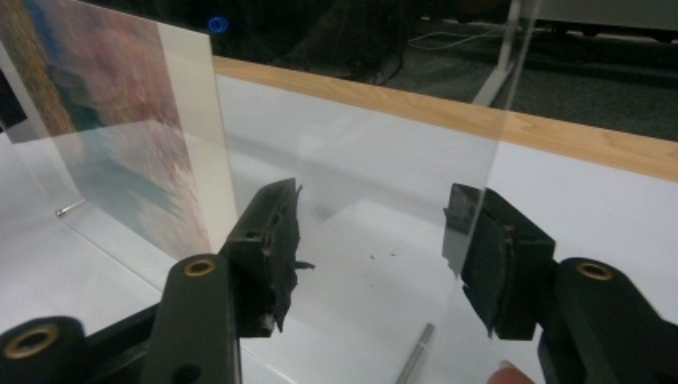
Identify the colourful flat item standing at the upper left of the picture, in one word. Painting
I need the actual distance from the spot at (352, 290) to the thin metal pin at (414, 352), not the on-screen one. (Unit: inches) 2.2
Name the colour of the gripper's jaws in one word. Black
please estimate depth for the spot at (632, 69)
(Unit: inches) 58.9
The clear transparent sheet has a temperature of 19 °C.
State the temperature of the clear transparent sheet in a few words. 19 °C
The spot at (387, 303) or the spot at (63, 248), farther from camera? spot at (63, 248)
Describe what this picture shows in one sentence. A black two-jawed gripper with worn pads is open over a white table, with a clear transparent sheet in front of it and a colourful painting standing at the left.
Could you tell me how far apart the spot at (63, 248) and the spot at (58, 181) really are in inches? 4.2
